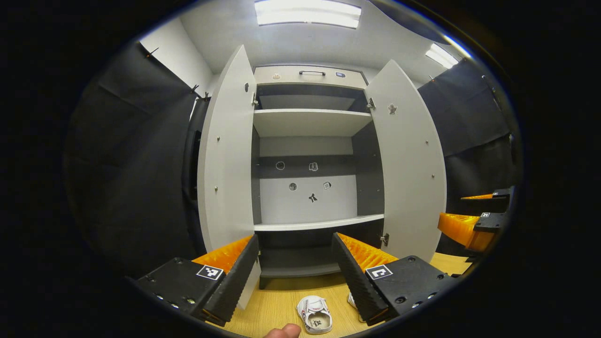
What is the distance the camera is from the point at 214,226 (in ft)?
0.649

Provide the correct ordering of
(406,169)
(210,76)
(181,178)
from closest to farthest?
(406,169)
(181,178)
(210,76)

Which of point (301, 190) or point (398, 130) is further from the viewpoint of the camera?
point (301, 190)

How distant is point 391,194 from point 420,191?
13.3cm

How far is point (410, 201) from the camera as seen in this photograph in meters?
0.345

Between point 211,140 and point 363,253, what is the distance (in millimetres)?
263

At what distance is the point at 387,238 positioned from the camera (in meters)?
0.417

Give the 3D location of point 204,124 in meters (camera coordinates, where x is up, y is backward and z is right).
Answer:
(0.087, -0.200, -0.158)

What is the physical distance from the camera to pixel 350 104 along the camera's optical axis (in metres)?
0.706

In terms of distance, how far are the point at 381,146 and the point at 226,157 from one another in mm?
510

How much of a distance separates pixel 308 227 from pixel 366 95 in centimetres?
66.4

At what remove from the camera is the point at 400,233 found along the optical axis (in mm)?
361

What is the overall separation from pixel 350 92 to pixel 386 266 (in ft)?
2.465

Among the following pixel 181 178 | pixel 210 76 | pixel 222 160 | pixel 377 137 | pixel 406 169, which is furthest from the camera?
pixel 210 76

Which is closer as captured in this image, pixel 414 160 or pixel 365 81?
pixel 414 160

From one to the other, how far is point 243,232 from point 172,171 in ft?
2.329

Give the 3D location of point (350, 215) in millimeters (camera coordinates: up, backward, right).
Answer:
(-258, -693, 255)

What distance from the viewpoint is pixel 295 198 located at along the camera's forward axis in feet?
2.229

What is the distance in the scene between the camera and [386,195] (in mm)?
462

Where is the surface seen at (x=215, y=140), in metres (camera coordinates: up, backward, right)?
(0.059, -0.223, -0.144)

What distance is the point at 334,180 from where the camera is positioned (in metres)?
0.701

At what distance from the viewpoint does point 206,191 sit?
18.9 cm

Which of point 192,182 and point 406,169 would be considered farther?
point 192,182
